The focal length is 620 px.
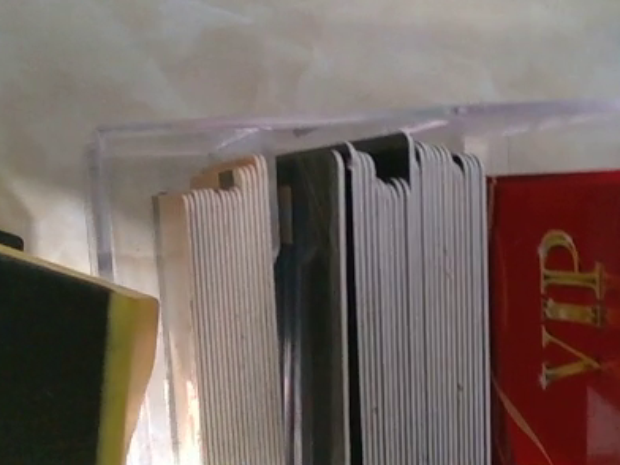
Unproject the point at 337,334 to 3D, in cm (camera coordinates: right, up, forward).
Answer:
(0.4, -1.6, 9.7)

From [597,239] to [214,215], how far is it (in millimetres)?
65

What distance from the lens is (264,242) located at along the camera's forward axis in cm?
10.9

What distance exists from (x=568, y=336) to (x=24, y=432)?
0.086m

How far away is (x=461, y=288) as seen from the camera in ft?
0.315

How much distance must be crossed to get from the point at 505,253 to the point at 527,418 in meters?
0.031

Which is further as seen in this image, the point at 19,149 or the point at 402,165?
the point at 19,149

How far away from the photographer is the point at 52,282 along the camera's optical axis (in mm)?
84

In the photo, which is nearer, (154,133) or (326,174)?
(326,174)

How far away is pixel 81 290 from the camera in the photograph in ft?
0.287

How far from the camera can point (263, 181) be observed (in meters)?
0.109

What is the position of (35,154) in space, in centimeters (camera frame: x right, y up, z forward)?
(-6.9, 2.0, 16.6)

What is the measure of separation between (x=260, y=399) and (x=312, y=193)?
0.123 ft

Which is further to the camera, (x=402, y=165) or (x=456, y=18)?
(x=456, y=18)

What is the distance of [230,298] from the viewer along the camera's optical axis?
0.355ft

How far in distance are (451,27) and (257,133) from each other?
0.188 ft

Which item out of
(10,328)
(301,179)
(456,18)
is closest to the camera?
(10,328)

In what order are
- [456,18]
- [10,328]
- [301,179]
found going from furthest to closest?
[456,18], [301,179], [10,328]

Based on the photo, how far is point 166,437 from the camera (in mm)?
170

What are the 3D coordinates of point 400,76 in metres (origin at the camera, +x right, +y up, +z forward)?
(0.024, 0.040, 0.162)

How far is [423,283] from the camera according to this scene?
9.5 centimetres

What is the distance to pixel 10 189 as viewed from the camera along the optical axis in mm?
167

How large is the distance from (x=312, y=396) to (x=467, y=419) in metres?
0.026
